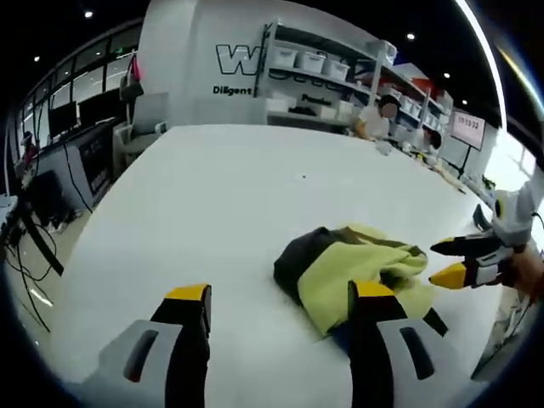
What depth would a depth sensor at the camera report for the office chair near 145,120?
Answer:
Approximately 56.4 inches.
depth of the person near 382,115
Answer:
Approximately 65.0 inches.
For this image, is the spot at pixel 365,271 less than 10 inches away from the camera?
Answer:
Yes.
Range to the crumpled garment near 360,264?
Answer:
Approximately 6.6 inches.
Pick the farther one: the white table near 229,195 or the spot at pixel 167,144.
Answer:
The spot at pixel 167,144.
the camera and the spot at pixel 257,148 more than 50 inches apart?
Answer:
No.
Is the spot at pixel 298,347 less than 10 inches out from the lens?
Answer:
Yes.
